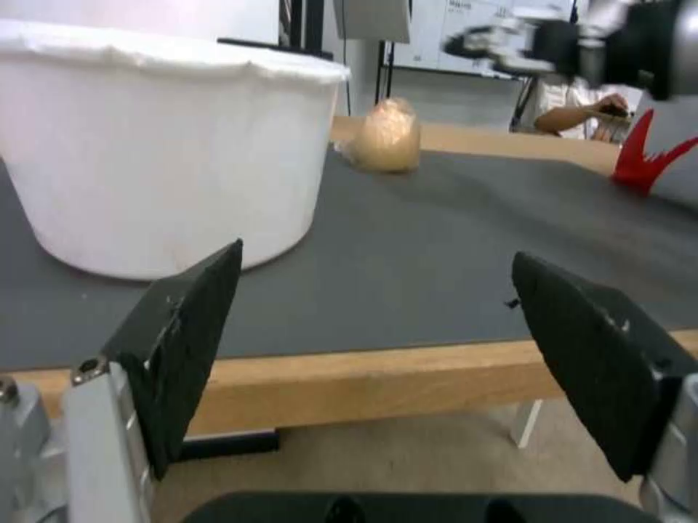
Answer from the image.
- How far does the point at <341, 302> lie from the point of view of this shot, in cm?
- 24 cm
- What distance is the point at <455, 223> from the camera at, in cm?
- 36 cm
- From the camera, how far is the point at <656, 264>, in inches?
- 13 in
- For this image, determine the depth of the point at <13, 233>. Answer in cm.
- 26 cm
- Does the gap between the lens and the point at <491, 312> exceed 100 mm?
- yes
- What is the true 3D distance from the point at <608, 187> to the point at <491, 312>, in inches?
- 17 in
